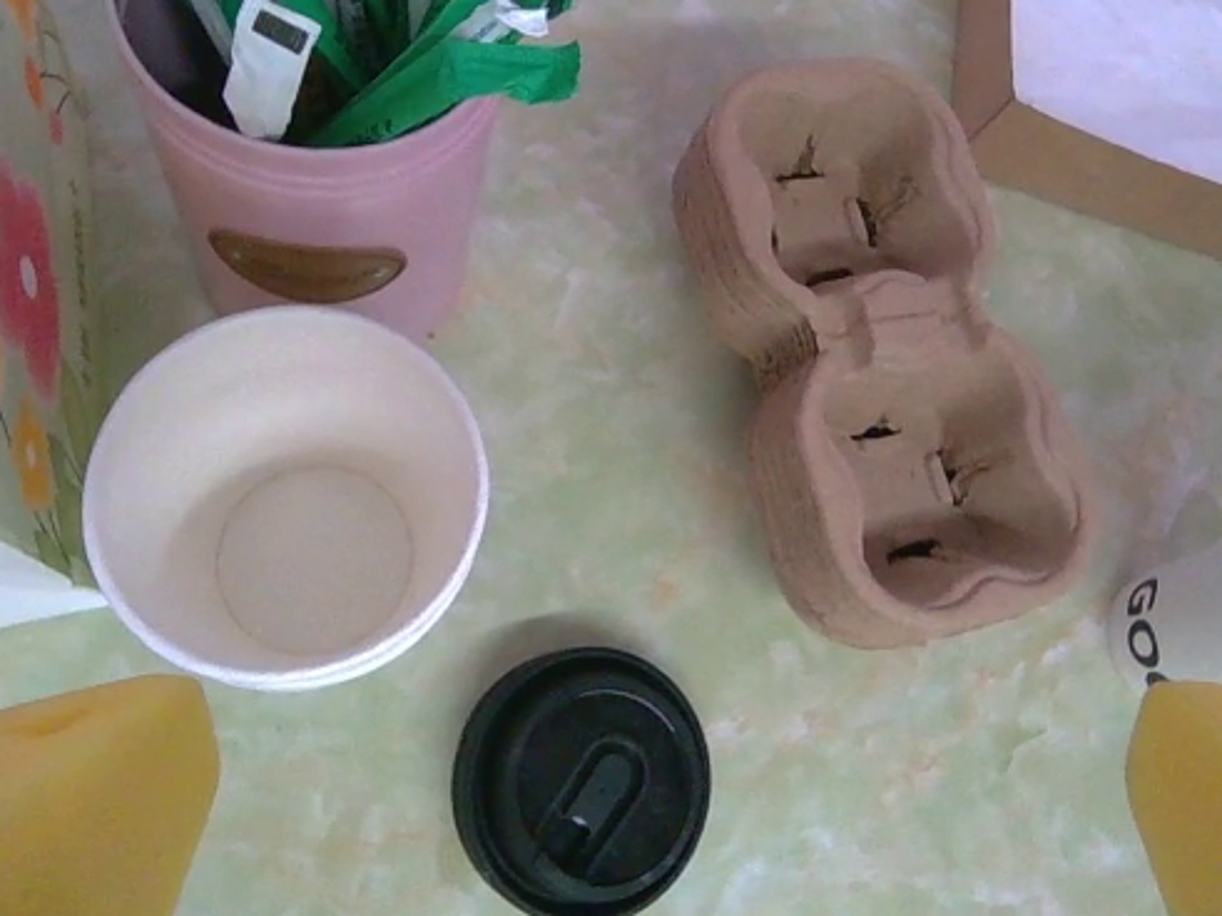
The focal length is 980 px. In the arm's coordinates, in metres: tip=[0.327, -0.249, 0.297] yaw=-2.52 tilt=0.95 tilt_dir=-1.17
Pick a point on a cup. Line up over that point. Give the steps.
Cup: at (1208, 613)
Where the gripper would land: (445, 748)
Gap right in the picture ≈ 0.269 m
Gap up in the picture ≈ 0.050 m
Picture right, in the arm's axes = (cos(yaw), sin(yaw)) = (cos(-2.52), sin(-2.52)) = (-0.813, -0.582)
Picture up, in the arm's axes = (-sin(yaw), cos(yaw)) = (0.582, -0.813)
Move = gap right × picture right + gap up × picture up = 0.269 × (-0.813, -0.582) + 0.050 × (0.582, -0.813) = (-0.190, -0.197) m
Target = tip + move = (0.327, -0.249) + (-0.190, -0.197) = (0.137, -0.446) m
Distance to move = √((-0.190)² + (-0.197)²) = 0.274 m
Lined up before moving (within 0.02 m)? 0.274 ≥ 0.02, so no
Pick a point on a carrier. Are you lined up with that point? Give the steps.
Carrier: at (884, 392)
Where the gripper would land: (445, 748)
Gap right in the picture ≈ 0.138 m
Gap up in the picture ≈ 0.120 m
Picture right, in the arm's axes = (cos(yaw), sin(yaw)) = (cos(-2.52), sin(-2.52)) = (-0.813, -0.582)
Picture up, in the arm's axes = (-sin(yaw), cos(yaw)) = (0.582, -0.813)
Move = gap right × picture right + gap up × picture up = 0.138 × (-0.813, -0.582) + 0.120 × (0.582, -0.813) = (-0.042, -0.178) m
Target = tip + move = (0.327, -0.249) + (-0.042, -0.178) = (0.285, -0.427) m
Distance to move = √((-0.042)² + (-0.178)²) = 0.183 m
Lined up (within 0.02 m)? 0.183 ≥ 0.02, so no
